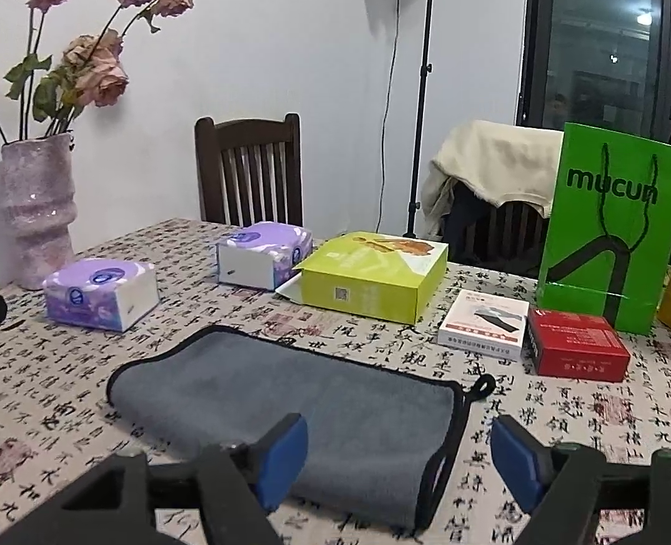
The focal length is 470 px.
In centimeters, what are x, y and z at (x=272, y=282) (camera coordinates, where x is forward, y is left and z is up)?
(64.2, 8.7, -1.4)

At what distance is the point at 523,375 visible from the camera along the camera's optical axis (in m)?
0.451

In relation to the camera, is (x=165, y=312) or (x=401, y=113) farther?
(x=401, y=113)

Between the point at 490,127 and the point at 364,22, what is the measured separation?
0.734 m

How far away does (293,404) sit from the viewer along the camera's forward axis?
1.236ft

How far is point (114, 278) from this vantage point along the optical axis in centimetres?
51.7

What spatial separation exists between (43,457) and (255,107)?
1.114 meters

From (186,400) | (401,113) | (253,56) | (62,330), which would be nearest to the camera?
(186,400)

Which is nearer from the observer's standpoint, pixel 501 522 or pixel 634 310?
pixel 501 522

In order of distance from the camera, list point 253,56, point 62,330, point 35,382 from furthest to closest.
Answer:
point 253,56 → point 62,330 → point 35,382

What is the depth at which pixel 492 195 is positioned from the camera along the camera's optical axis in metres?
1.353

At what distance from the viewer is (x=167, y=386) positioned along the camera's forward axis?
37.7cm

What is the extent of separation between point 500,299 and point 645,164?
10.53 inches

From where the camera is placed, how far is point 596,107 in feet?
5.731

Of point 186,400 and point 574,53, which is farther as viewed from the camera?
point 574,53

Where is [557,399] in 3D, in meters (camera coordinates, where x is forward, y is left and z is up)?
(0.409, -0.218, -0.124)

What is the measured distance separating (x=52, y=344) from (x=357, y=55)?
1.566 metres

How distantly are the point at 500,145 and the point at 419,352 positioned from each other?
3.439ft

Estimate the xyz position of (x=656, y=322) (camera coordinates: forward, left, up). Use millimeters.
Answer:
(574, -480, -67)

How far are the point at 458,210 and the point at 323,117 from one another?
0.578 metres

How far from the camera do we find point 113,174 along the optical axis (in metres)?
0.876

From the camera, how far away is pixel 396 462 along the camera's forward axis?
287mm

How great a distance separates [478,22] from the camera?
1.721 meters
